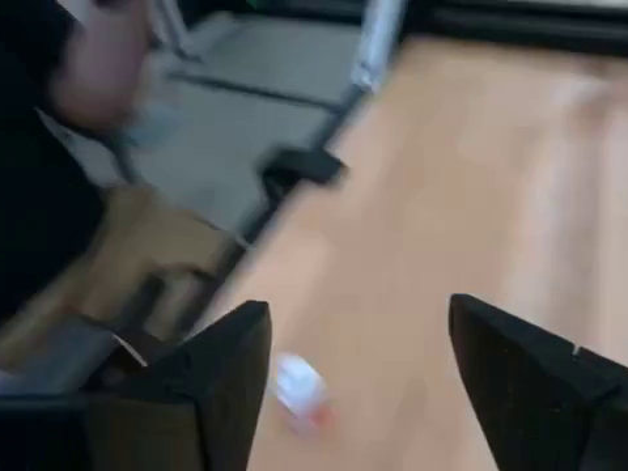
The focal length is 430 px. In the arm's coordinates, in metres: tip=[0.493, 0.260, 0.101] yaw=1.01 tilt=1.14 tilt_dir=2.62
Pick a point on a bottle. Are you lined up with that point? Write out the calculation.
Bottle: at (298, 391)
Where the gripper would land, going straight down: (367, 446)
Offset right in the image ~ -0.026 m
Offset up in the image ~ 0.009 m
Image right, in the arm's axes = (cos(yaw), sin(yaw)) = (cos(1.01), sin(1.01)) = (0.532, 0.847)
Image up, in the arm's axes = (-sin(yaw), cos(yaw)) = (-0.847, 0.532)
Move = offset right * image right + offset up * image up = -0.026 * (0.532, 0.847) + 0.009 * (-0.847, 0.532) = (-0.021, -0.017) m
Goal = tip + move = (0.493, 0.260) + (-0.021, -0.017) = (0.472, 0.243) m
Length of the move = sqrt((-0.021)**2 + (-0.017)**2) = 0.027 m
Lined up (within 0.02 m)? 0.027 >= 0.02, so no
